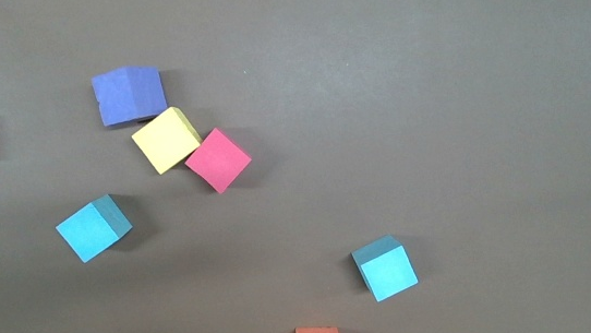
### In a y-up frame laid over the photo, is the y component of the offset vector from the blue cube at 128,91 toward the pink block at 218,161 negative or positive?
Negative.

### Which object has less sideways clearance from the picture's left border, the pink block at 218,161 or the blue block at 97,226?
The blue block.

### With columns numbered from the left edge, is the column shift that would bring the yellow cube at 167,139 to the centre negative or positive?
Positive.

### Where would the blue cube at 128,91 land, top or bottom, once the image is given a quarter-turn counterclockwise?
Bottom.

### If the photo were mistakenly rotated 180 degrees and then flipped left-to-right, which side of centre would the blue block at 97,226 be on, right or left?
Left.

